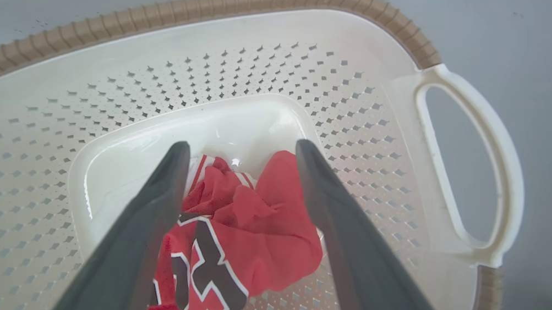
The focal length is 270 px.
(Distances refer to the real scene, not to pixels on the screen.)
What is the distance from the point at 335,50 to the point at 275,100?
0.096 m

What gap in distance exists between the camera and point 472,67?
34.1cm

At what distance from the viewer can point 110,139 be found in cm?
24.8

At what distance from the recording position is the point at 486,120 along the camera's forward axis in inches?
6.30

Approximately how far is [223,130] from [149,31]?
0.150 metres

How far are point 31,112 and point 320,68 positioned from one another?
0.698 ft

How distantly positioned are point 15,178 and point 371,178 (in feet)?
0.910

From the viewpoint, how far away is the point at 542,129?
0.362m

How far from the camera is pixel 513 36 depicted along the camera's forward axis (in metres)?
0.353

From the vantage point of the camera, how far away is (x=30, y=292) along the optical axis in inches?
6.49

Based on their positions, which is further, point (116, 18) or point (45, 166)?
point (45, 166)

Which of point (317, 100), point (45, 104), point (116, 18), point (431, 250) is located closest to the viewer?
point (116, 18)

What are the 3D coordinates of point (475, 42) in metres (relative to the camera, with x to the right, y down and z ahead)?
(0.245, -0.139, 0.342)

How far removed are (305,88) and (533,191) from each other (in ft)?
1.060

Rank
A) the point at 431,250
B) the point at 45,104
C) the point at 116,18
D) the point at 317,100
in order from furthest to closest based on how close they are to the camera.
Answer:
the point at 317,100
the point at 431,250
the point at 45,104
the point at 116,18

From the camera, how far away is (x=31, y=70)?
12.7cm

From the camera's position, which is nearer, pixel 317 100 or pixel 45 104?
pixel 45 104

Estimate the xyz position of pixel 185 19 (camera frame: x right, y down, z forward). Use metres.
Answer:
(-0.048, -0.072, 0.136)

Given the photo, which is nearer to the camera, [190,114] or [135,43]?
[135,43]

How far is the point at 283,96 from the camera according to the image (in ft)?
0.928

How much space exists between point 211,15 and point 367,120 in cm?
15.9

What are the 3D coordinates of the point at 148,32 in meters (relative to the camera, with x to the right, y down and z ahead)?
(-0.068, -0.065, 0.135)

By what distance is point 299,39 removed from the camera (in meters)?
0.185
